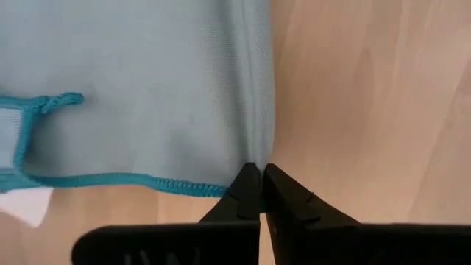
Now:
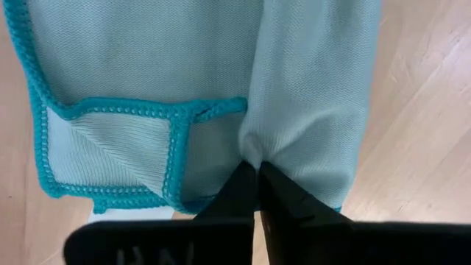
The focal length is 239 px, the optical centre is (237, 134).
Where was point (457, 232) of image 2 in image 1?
on the gripper
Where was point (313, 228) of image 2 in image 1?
on the gripper
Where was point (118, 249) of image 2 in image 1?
on the gripper
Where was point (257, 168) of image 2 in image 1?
on the gripper
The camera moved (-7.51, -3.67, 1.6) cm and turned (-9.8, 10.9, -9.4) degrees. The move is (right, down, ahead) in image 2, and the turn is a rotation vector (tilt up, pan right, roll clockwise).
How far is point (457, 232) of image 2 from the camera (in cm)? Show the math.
Same point in image 1: it moves with the camera, so can't triangulate
Depth by eye ≈ 3.5 cm
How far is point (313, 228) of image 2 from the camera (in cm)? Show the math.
Same point in image 1: it moves with the camera, so can't triangulate
Depth by eye ≈ 5.3 cm
